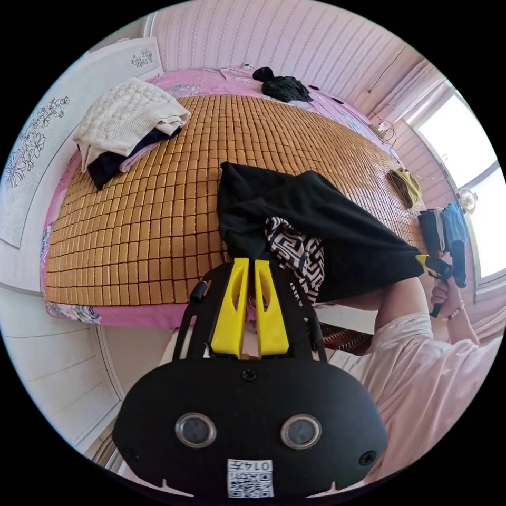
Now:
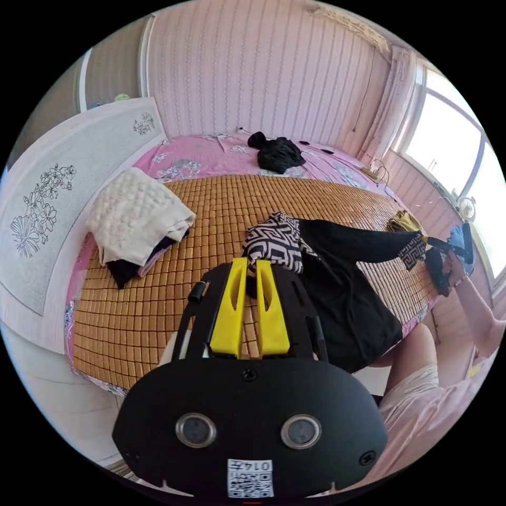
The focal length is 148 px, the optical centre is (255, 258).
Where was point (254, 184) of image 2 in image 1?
[255, 103]
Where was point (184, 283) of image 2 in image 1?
[168, 173]
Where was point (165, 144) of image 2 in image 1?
[161, 76]
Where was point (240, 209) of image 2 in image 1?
[238, 118]
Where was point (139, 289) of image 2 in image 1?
[118, 186]
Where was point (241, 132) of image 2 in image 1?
[246, 67]
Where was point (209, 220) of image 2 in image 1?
[204, 123]
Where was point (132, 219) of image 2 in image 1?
[124, 113]
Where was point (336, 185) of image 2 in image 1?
[341, 126]
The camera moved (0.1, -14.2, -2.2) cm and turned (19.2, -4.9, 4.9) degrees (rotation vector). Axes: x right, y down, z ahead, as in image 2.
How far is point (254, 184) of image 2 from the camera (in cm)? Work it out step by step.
In image 1: (255, 103)
Lens distortion: too large to triangulate
Depth by eye: about 64.2 cm
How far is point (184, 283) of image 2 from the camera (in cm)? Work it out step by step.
In image 1: (168, 173)
Lens distortion: too large to triangulate
Depth by eye: about 35.9 cm
